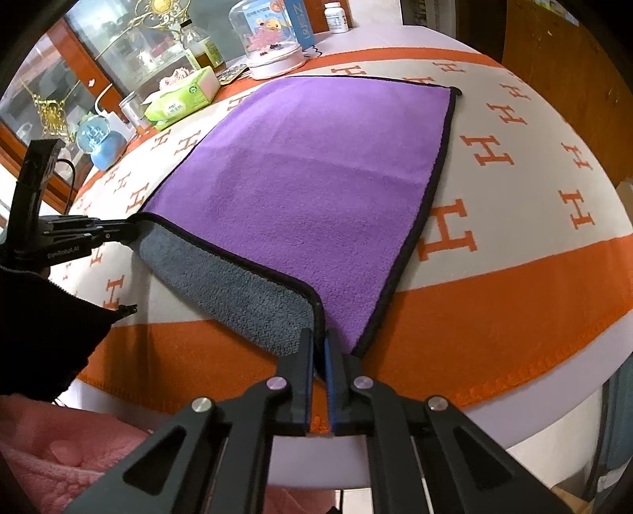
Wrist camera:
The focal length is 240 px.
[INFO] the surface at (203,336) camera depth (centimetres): 17
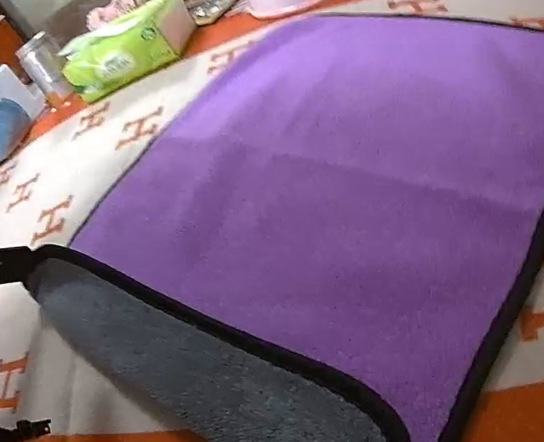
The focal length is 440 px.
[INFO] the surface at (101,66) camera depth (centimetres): 45
